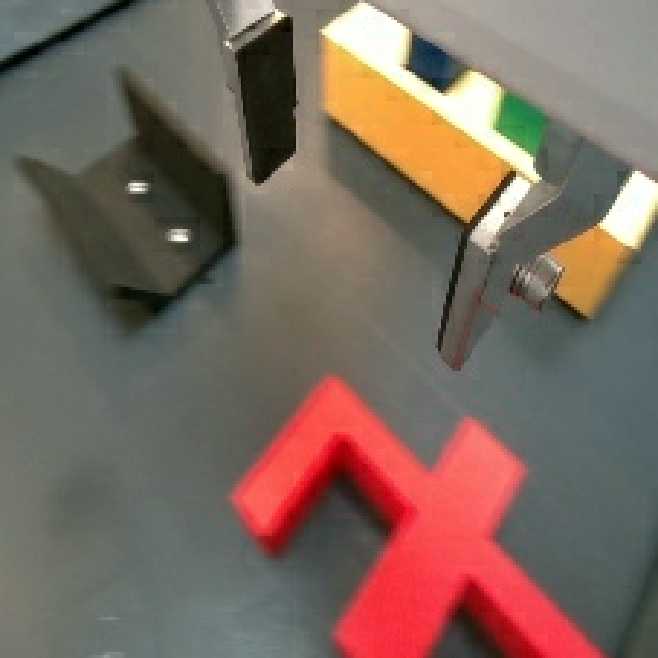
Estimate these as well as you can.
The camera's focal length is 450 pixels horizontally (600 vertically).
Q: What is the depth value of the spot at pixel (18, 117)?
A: About 368 millimeters from the camera.
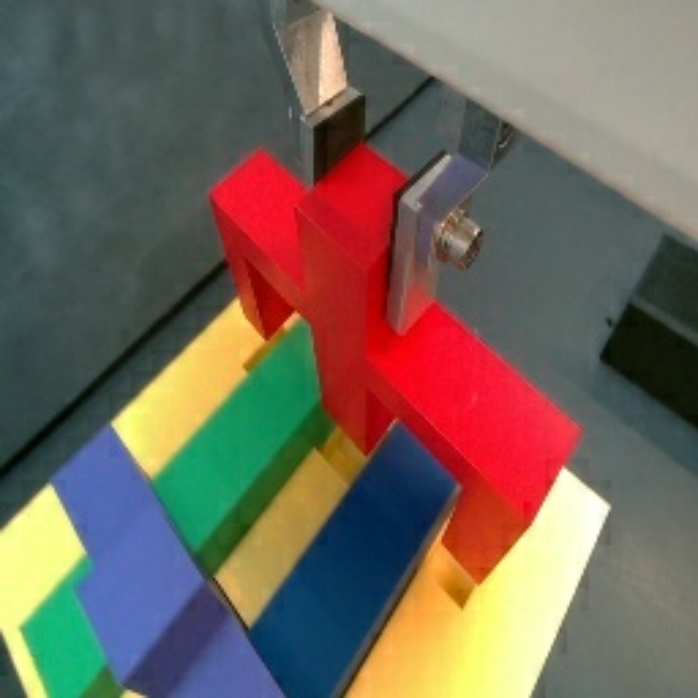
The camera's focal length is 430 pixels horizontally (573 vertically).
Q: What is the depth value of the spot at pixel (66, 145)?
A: About 309 millimeters from the camera.
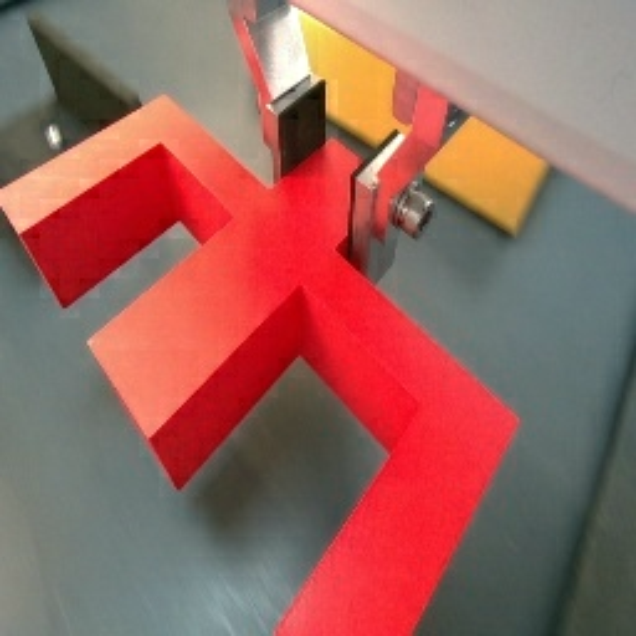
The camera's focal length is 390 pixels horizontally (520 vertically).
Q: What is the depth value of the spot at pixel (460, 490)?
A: About 97 millimeters from the camera.
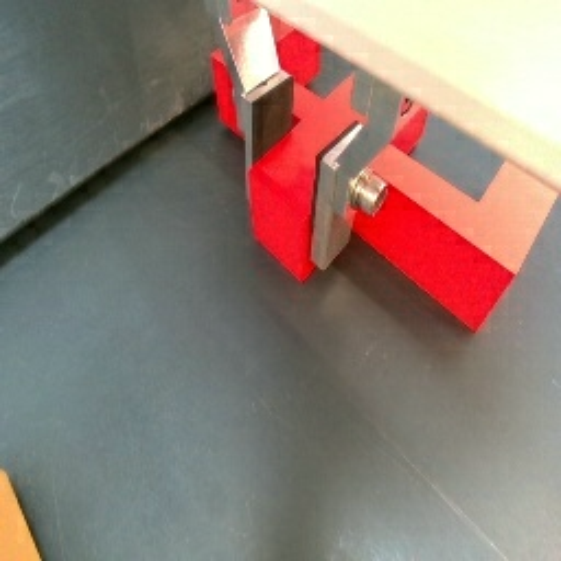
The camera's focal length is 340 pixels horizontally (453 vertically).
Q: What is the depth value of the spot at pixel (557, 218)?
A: About 160 millimeters from the camera.
